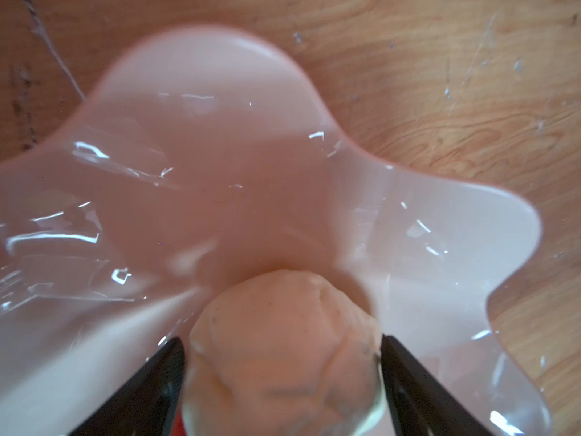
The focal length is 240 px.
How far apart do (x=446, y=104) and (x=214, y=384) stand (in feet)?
0.553

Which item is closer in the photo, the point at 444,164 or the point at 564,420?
the point at 444,164

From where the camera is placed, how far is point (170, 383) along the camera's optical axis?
83 millimetres

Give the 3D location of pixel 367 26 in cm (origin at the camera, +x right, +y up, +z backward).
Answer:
(3.7, 8.6, -11.6)

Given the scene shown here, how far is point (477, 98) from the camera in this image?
5.70 inches

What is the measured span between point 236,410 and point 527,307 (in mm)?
243

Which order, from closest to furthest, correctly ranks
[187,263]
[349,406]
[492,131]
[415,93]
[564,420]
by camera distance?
[349,406]
[187,263]
[415,93]
[492,131]
[564,420]

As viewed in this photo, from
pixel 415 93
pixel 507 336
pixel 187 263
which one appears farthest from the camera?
pixel 507 336

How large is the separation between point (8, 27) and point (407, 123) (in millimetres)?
173

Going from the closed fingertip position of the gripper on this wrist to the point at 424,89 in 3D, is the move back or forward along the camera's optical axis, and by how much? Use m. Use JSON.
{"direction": "forward", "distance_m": 0.038}

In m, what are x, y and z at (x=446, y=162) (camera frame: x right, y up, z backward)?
(0.092, 0.031, -0.148)

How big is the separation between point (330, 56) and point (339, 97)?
1.8 cm

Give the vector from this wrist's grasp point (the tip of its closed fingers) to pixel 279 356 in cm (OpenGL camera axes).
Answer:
(0.1, 0.6, 1.6)

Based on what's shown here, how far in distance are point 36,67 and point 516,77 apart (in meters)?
0.240

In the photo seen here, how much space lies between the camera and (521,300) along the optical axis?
0.200m

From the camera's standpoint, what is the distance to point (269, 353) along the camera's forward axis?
0.080m

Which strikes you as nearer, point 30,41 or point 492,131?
point 30,41

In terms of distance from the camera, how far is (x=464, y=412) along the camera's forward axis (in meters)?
0.064

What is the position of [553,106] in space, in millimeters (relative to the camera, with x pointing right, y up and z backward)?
(172, 69, -164)

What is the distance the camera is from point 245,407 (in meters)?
0.073

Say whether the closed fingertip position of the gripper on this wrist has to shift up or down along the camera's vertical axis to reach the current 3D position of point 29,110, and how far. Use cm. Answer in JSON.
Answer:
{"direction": "up", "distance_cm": 8.5}

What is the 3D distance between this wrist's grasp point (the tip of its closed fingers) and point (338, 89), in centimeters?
11.3

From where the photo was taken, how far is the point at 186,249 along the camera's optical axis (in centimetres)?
11.0

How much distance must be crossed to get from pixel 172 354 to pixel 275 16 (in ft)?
0.433

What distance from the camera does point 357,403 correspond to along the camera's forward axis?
0.081m

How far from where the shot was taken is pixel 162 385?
7.8 cm
